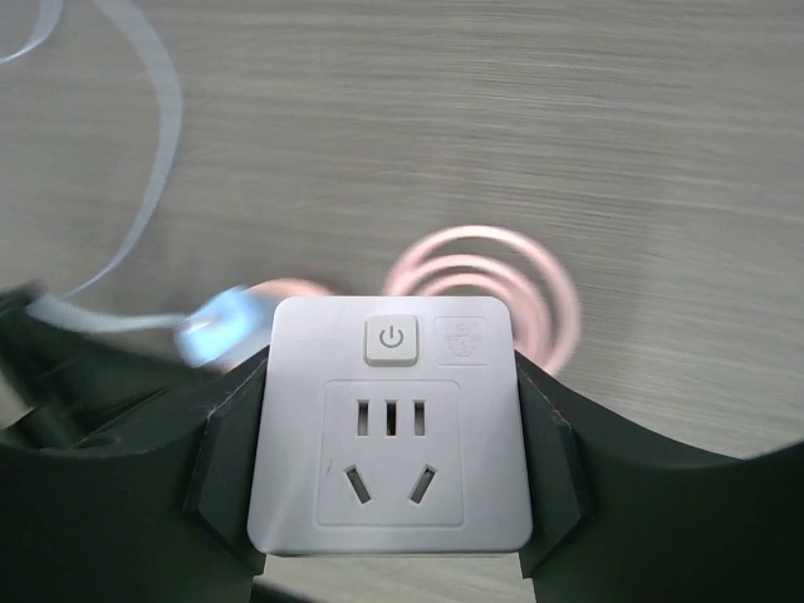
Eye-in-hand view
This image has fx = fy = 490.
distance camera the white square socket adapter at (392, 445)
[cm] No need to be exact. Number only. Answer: 11
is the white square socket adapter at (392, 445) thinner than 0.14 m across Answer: yes
